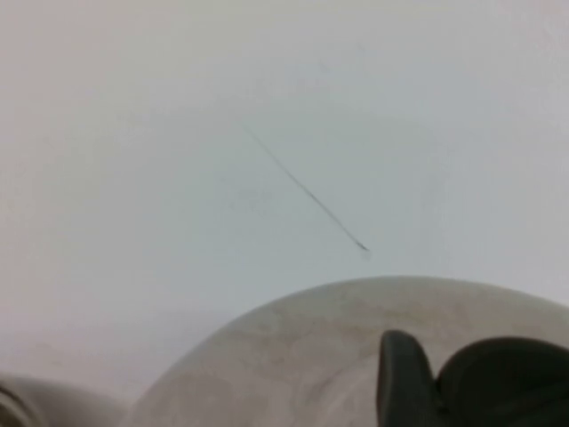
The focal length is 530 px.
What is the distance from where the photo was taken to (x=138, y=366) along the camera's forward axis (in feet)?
1.454

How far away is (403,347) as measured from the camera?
0.344 ft

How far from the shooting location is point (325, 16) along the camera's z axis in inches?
13.84

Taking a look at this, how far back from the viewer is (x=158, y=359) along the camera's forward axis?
43.6cm

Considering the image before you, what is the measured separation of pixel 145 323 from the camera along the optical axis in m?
0.419

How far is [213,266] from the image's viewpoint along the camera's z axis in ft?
1.258

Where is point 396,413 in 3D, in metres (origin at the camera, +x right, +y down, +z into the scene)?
(0.018, 0.030, 0.083)

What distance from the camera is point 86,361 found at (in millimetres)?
450

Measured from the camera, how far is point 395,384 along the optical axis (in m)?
0.091

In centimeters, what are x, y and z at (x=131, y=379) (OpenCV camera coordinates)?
(-12.2, 13.3, 45.0)

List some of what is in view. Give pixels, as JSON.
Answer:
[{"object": "lid", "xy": [320, 356]}]
